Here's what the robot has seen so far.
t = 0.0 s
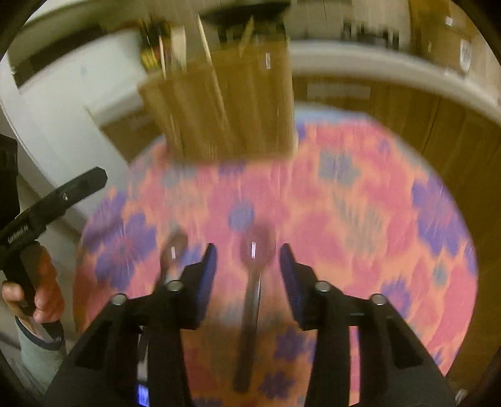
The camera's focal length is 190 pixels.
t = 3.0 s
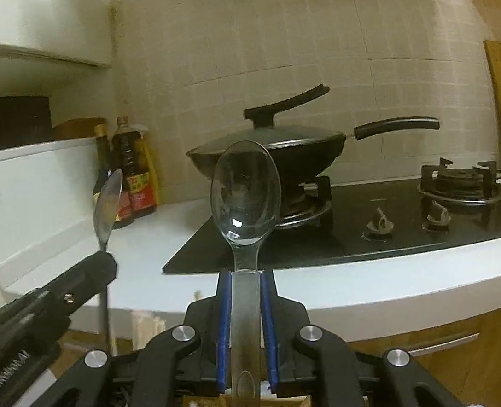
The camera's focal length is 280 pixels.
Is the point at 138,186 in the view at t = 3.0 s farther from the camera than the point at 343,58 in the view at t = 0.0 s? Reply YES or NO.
YES

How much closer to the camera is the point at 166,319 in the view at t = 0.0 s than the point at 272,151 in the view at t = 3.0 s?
36.7 cm

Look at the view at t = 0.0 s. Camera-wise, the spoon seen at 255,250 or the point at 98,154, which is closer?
the spoon seen at 255,250

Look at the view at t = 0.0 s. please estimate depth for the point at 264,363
12.2 cm

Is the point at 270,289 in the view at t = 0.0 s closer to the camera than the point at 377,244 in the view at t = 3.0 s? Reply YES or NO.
YES

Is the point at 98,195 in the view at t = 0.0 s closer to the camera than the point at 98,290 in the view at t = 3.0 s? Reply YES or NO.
NO

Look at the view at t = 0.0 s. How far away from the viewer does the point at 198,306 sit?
7.4 cm

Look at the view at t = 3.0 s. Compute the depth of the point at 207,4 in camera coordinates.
73.2 cm

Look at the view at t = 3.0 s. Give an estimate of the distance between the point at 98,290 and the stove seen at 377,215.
36.3 cm

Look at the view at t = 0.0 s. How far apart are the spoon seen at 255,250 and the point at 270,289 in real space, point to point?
4.3 cm

